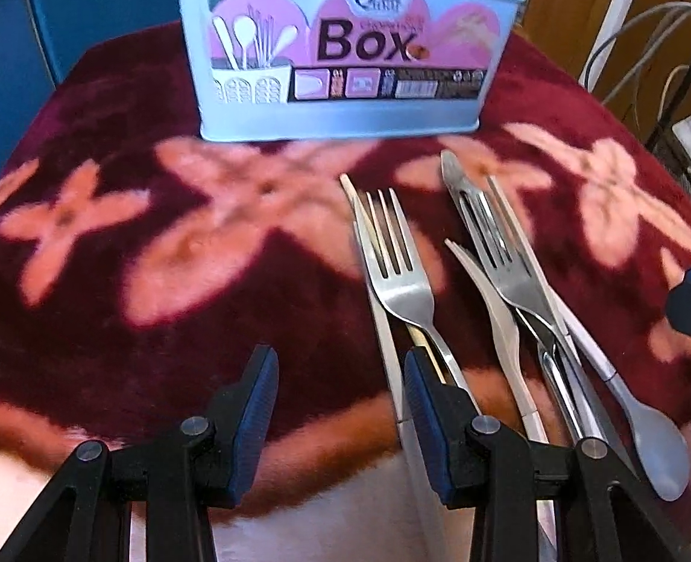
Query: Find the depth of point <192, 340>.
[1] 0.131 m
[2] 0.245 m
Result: 1
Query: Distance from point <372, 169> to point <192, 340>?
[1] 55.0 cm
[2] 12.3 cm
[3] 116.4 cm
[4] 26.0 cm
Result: 2
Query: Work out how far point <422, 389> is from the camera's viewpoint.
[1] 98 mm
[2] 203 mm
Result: 1
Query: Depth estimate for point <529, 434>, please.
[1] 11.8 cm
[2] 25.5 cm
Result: 1
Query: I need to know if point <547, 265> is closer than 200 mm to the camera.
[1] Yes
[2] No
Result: 1
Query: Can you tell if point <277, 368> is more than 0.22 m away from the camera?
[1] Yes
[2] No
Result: 2
